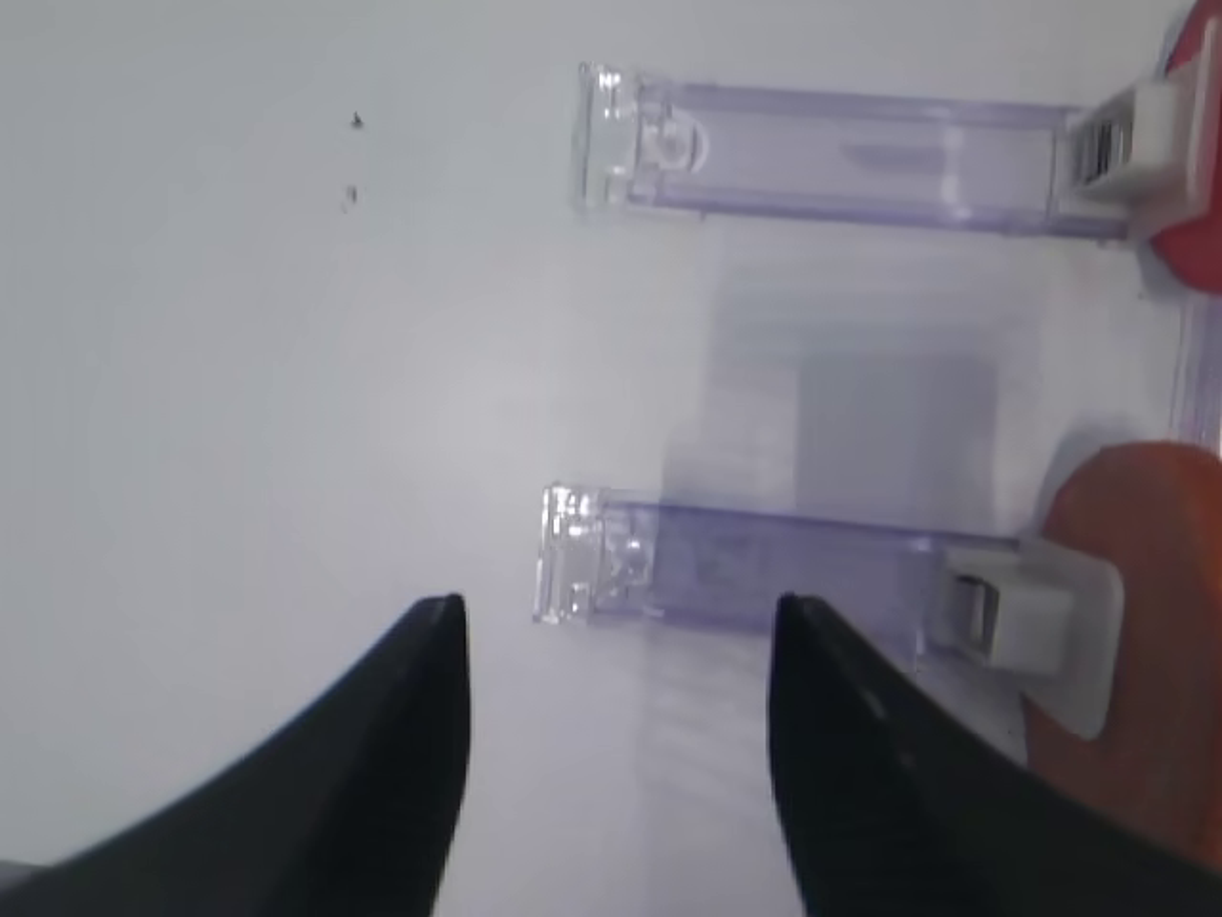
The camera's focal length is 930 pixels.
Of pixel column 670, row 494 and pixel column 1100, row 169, pixel column 670, row 494 is lower.
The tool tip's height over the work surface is 5.4in.
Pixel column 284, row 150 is 0.0in above the work surface.
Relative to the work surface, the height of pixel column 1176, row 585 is 3.0in.
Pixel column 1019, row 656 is 1.7in above the work surface.
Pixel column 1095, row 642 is 2.2in above the work surface.
